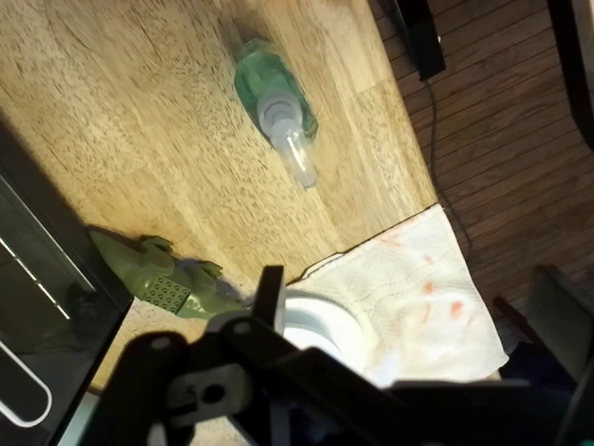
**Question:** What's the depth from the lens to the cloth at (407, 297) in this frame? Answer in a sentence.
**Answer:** In this image, the depth of the cloth at (407, 297) is roughly 50.2cm.

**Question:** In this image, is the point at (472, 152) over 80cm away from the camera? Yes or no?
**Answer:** yes

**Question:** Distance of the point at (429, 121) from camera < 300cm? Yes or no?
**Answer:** yes

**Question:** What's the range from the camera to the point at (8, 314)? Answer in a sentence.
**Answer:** As far as I can tell, the point at (8, 314) is 33.6cm from the camera.

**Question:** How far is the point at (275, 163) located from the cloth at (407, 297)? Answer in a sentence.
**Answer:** The straight-line distance between the point at (275, 163) and the cloth at (407, 297) is 21.4cm.

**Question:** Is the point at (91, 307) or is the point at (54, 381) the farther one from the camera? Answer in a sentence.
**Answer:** For the point at (91, 307) versus the point at (54, 381), the deeper object is the point at (91, 307).

